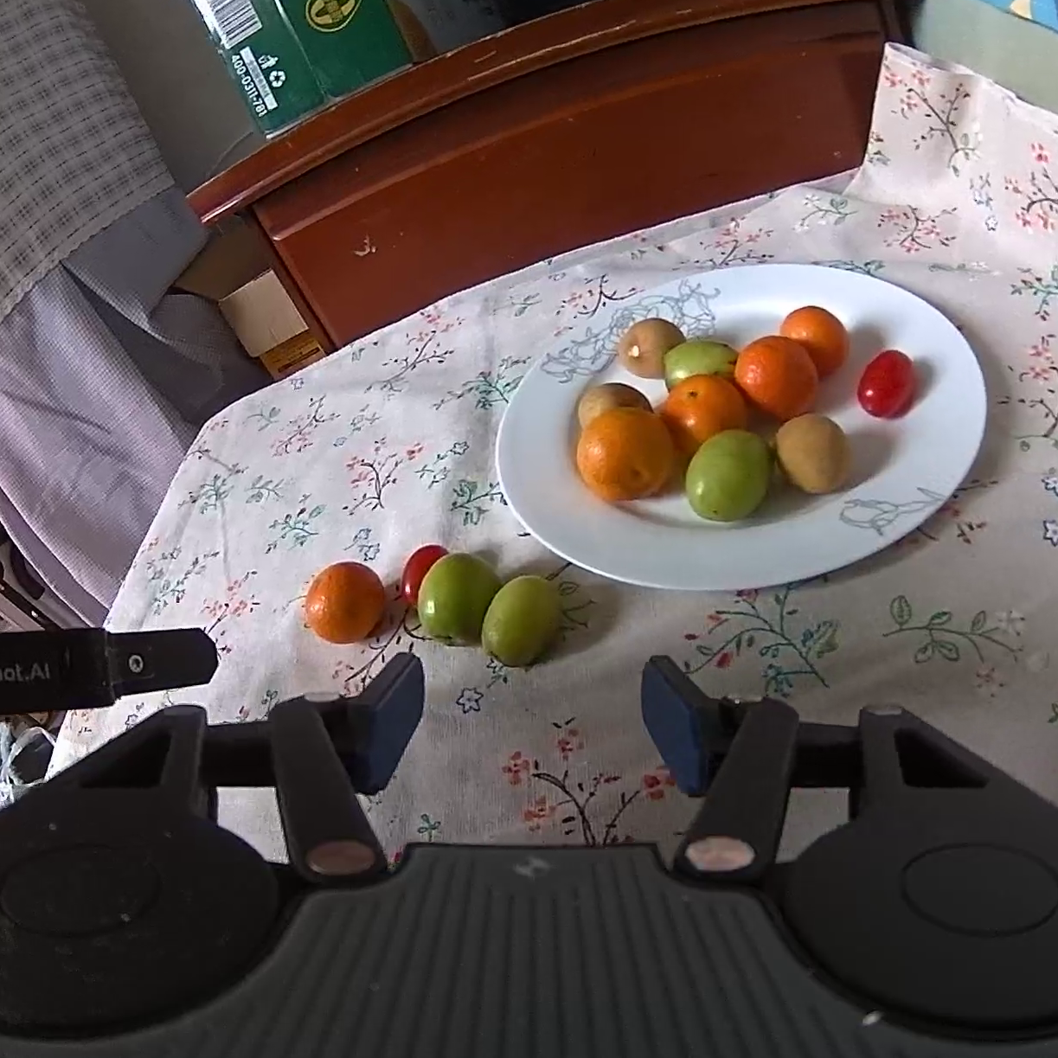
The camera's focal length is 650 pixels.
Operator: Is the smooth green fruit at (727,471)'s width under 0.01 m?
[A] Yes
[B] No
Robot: [B] No
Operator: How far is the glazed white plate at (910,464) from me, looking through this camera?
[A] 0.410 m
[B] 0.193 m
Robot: [B] 0.193 m
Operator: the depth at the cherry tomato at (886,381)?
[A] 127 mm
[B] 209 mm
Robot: [B] 209 mm
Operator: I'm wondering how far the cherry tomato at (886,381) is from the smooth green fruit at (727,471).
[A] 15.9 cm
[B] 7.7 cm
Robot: [B] 7.7 cm
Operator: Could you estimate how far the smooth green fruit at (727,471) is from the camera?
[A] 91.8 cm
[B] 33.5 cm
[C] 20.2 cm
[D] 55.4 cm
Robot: [C] 20.2 cm
